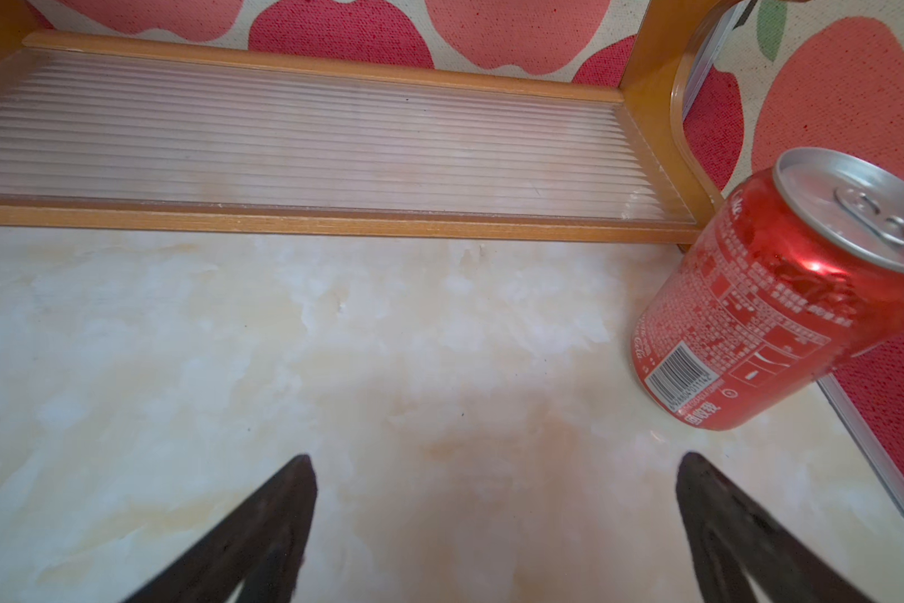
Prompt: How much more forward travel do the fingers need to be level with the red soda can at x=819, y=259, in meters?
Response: 0.044 meters.

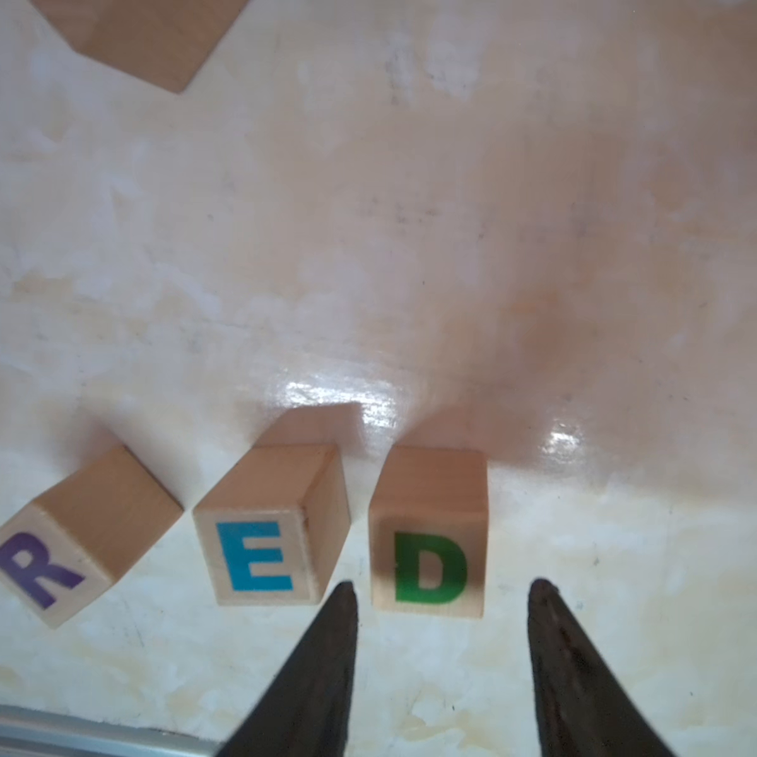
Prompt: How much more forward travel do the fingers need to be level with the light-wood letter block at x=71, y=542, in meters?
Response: 0.017 meters.

